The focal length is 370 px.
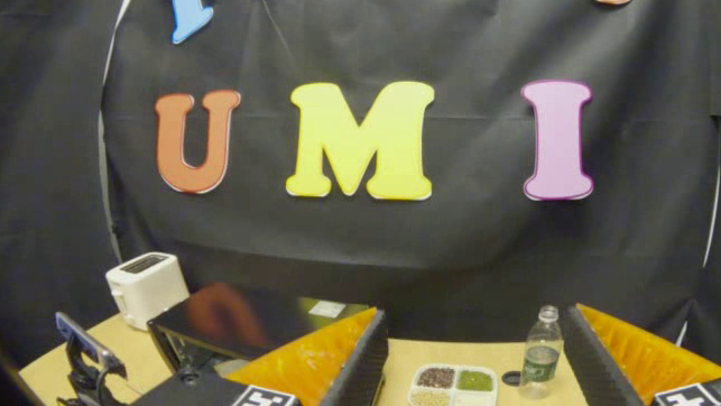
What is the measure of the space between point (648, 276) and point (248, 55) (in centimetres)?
117.1

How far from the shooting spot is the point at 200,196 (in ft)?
3.001

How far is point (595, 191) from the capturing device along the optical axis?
661 mm

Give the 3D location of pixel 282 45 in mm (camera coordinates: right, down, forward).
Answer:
(-221, -427, 807)

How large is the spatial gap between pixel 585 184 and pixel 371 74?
0.559 m

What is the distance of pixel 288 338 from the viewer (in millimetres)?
489

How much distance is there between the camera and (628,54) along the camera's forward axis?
562mm

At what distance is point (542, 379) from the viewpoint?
19.06 inches

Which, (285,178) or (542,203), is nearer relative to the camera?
(542,203)

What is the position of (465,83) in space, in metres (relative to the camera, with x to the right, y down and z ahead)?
(0.220, -0.295, 0.718)

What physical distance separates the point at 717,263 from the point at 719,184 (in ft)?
0.720

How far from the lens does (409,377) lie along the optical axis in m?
0.621

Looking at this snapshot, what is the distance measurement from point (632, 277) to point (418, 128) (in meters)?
0.651

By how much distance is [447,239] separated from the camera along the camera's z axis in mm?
774

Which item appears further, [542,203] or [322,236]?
[322,236]

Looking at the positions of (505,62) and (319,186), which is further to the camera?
(319,186)

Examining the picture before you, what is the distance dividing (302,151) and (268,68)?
25.1cm

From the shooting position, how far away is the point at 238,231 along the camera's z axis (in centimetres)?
89.9

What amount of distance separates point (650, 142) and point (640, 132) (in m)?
0.037

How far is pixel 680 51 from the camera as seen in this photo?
516 mm

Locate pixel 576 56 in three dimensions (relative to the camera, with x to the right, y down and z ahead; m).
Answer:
(0.457, -0.368, 0.622)
